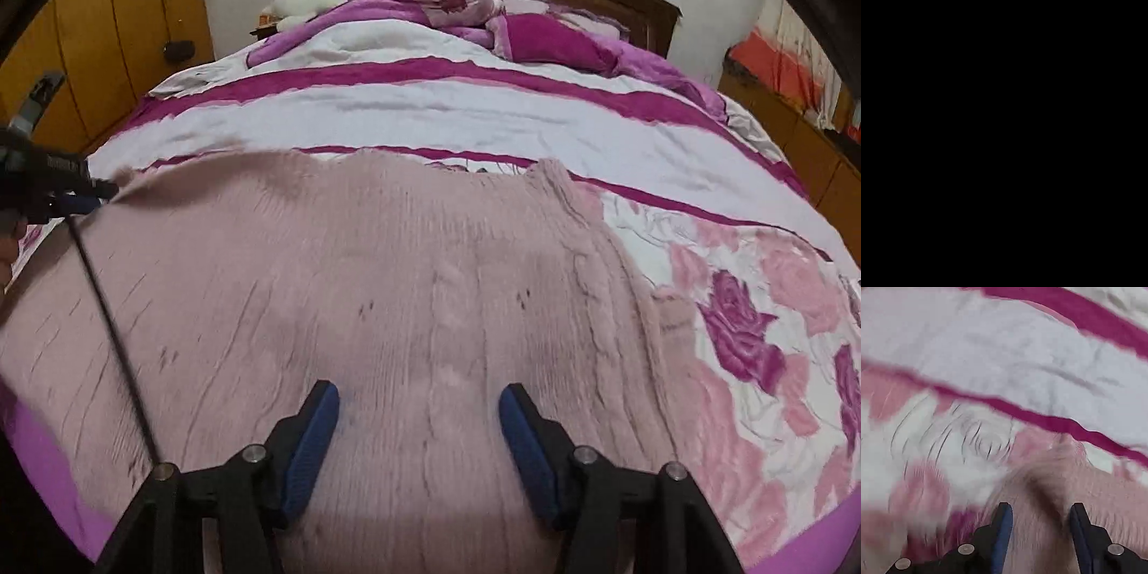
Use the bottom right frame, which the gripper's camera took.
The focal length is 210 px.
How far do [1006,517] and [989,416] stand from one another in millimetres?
82

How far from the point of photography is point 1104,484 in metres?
0.14

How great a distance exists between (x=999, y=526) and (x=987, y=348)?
0.17m

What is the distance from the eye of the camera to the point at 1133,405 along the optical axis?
207 millimetres

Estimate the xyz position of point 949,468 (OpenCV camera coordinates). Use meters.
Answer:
(-0.037, 0.024, 0.138)

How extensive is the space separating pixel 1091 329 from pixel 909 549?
346 millimetres

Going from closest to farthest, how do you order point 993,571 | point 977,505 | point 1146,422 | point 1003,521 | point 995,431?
point 993,571 → point 1003,521 → point 977,505 → point 995,431 → point 1146,422

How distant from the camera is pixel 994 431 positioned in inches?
6.26

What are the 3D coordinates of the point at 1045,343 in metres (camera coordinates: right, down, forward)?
(0.044, -0.102, 0.232)

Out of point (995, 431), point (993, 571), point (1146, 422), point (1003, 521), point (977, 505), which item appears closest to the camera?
point (993, 571)

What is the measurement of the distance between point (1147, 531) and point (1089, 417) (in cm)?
11.2

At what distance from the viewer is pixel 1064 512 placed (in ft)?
0.40

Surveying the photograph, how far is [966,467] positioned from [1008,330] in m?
0.17

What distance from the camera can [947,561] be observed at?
69mm

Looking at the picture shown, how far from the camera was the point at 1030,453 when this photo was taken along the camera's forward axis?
0.15m

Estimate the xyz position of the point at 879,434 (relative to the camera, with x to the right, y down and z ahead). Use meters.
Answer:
(-0.093, 0.000, 0.139)

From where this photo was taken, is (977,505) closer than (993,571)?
No

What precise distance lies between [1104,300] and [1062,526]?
0.47m

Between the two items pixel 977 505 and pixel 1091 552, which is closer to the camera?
pixel 1091 552

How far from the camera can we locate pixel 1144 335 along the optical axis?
33.4cm

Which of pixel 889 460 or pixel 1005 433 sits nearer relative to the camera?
pixel 889 460

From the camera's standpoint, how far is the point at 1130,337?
308mm

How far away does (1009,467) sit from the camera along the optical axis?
5.72 inches
